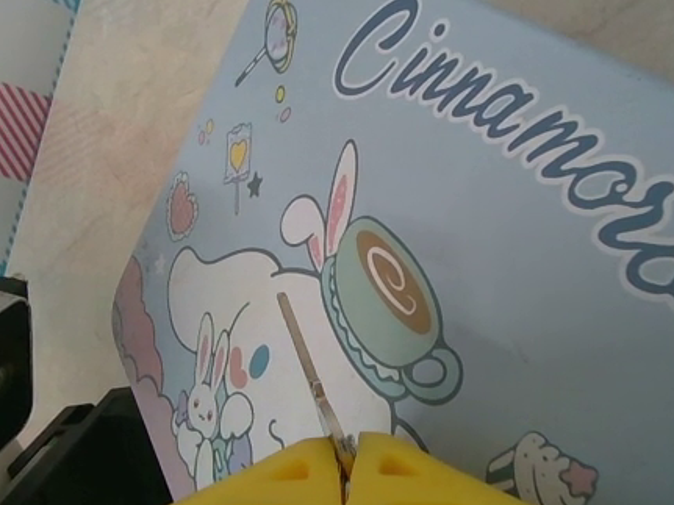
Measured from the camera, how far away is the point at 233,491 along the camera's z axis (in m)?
0.074

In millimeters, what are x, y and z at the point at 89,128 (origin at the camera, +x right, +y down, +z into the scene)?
(-183, -91, 450)

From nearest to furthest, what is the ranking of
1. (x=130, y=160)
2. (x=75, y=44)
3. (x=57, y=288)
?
(x=130, y=160) → (x=57, y=288) → (x=75, y=44)

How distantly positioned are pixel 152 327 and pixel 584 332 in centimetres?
11.6

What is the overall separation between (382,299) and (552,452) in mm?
40

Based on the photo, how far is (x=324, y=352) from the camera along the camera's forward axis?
125mm

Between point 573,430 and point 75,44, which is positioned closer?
point 573,430

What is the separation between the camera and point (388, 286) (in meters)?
0.118

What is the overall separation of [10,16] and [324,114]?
1.790 feet

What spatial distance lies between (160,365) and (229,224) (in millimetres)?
43

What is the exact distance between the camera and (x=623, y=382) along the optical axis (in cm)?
9.0

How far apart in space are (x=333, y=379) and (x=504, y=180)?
0.050 metres

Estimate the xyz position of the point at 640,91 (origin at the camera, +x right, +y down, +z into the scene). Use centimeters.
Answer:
(4.8, -2.6, 9.7)

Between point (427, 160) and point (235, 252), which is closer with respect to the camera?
point (427, 160)

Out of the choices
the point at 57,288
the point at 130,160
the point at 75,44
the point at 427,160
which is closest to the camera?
the point at 427,160

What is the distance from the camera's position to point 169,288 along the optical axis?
165 millimetres

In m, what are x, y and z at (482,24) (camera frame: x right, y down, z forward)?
(0.028, -0.044, 0.116)

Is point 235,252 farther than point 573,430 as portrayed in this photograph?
Yes

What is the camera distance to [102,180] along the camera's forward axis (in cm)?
41.5

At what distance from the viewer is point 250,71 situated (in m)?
0.158

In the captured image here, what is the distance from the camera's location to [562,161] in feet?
0.332

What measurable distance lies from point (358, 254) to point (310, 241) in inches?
0.56

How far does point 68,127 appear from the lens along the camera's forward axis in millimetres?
488
